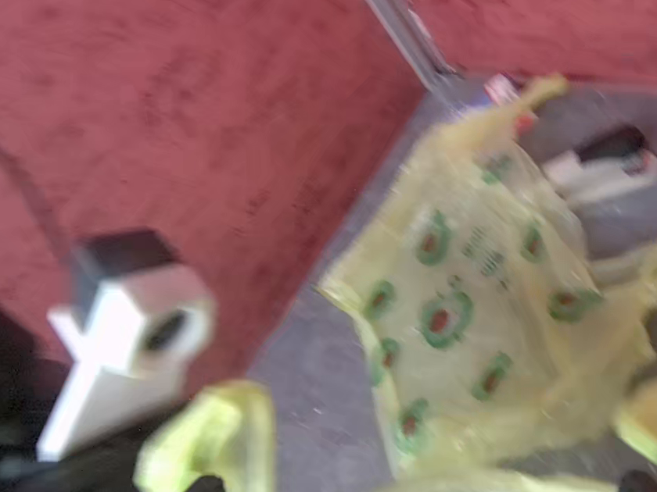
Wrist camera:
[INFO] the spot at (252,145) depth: 74 centimeters
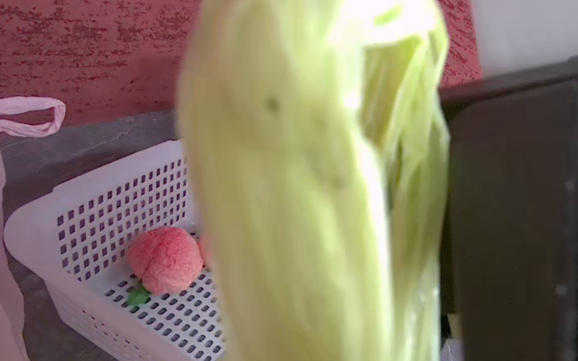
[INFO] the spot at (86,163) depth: 62 centimeters
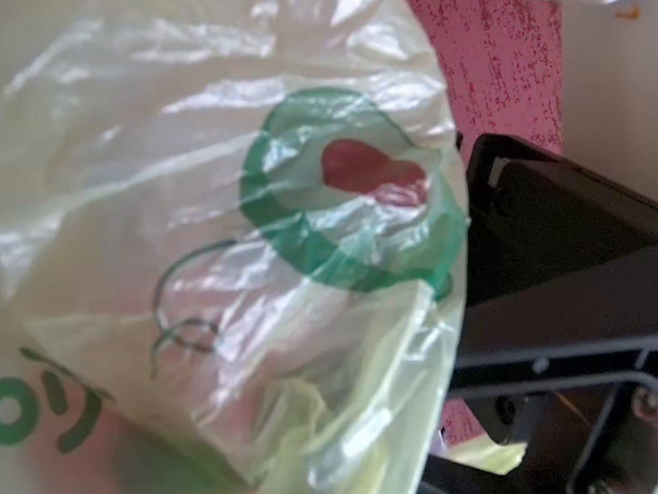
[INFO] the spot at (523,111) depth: 71 centimeters
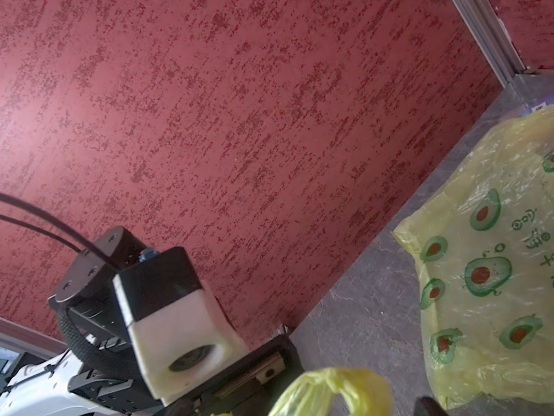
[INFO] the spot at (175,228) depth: 67 centimeters
